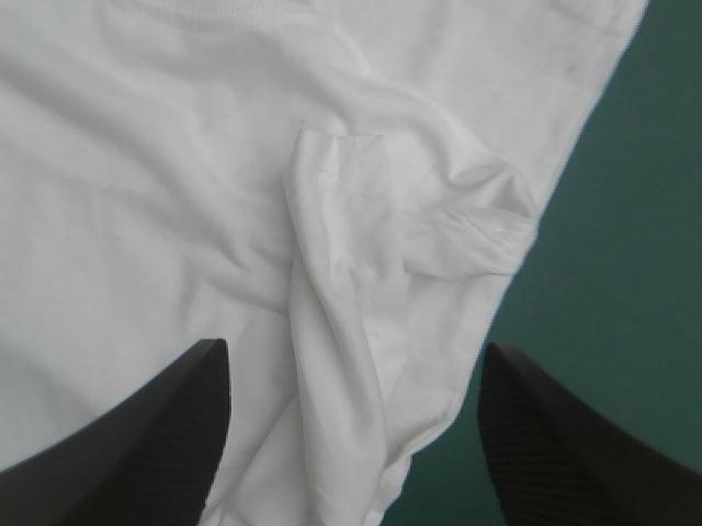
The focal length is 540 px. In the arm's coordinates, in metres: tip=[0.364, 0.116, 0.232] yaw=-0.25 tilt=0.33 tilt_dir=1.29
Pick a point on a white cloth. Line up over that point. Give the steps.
White cloth: at (267, 175)
Spot straight below the gripper: (347, 290)
Offset right in the picture ≈ -0.042 m
Offset up in the picture ≈ 0.058 m
Picture right, in the arm's axes = (cos(yaw), sin(yaw)) = (cos(-0.25), sin(-0.25)) = (0.969, -0.247)
Picture up, in the arm's axes = (-sin(yaw), cos(yaw)) = (0.247, 0.969)
Move = offset right × picture right + offset up × picture up = -0.042 × (0.969, -0.247) + 0.058 × (0.247, 0.969) = (-0.026, 0.067) m
New position = tip + move = (0.364, 0.116) + (-0.026, 0.067) = (0.338, 0.183) m
Distance to move = √((-0.026)² + 0.067²) = 0.072 m
Lined up before the move (within 0.02 m)? 0.072 ≥ 0.02, so no
